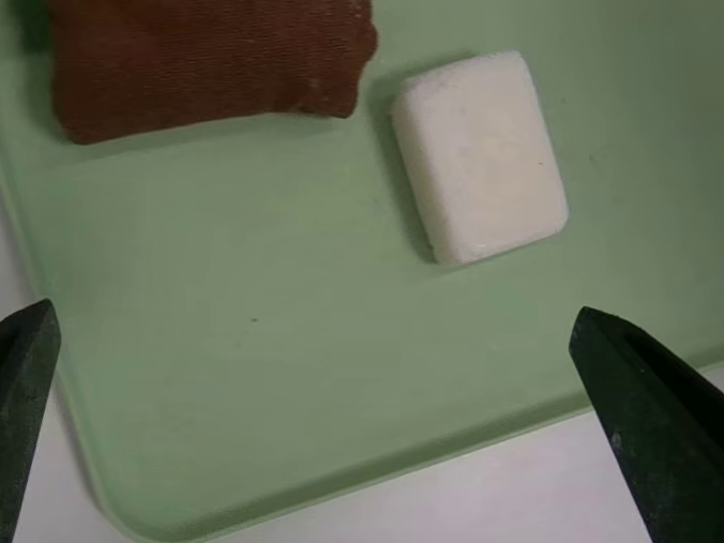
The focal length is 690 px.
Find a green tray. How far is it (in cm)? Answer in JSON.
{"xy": [293, 362], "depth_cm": 31.7}
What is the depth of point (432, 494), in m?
0.330
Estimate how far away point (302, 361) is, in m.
0.318
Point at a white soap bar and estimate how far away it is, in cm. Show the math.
Position in the image: (465, 114)
Edge pixels: (451, 64), (506, 250)
Size in the image = sqrt((506 - 451)^2 + (250 - 64)^2) = 194 px
Real size ≈ 8.3 cm
Distance from the camera = focal length * real size / size in the image = 690 * 8.3 / 194 = 29.5 cm
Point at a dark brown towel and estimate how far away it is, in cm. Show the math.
Position in the image: (199, 39)
Edge pixels: (53, 51), (370, 18)
Size in the image = sqrt((370 - 53)^2 + (51 - 18)^2) = 319 px
Real size ≈ 12.3 cm
Distance from the camera = focal length * real size / size in the image = 690 * 12.3 / 319 = 26.6 cm
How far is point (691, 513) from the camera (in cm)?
8.8
